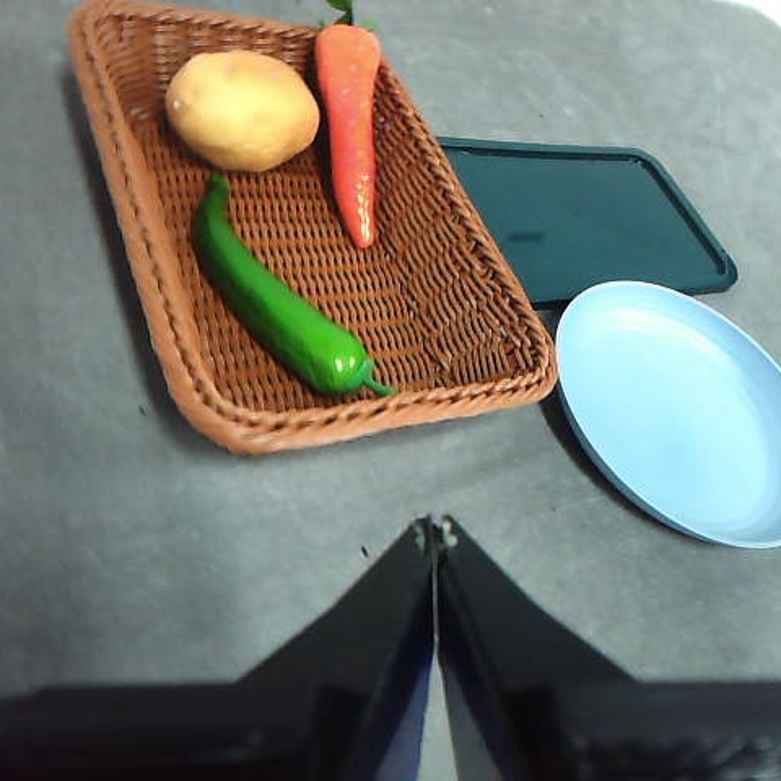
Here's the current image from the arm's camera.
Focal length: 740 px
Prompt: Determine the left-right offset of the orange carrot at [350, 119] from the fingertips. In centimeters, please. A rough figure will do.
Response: Left 5 cm.

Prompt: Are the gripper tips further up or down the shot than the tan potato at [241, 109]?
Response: Down.

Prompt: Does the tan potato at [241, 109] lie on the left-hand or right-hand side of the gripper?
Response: Left.

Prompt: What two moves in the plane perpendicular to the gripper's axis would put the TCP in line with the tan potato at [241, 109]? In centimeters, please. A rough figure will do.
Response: Left 11 cm, up 7 cm.

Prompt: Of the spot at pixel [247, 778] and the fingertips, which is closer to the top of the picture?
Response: The fingertips.

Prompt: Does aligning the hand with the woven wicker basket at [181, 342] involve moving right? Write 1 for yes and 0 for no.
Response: 0

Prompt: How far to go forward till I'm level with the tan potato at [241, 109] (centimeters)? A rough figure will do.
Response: 32 cm.

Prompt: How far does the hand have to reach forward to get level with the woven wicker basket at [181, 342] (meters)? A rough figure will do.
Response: 0.19 m.

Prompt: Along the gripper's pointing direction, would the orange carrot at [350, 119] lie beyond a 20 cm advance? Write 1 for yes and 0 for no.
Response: 1

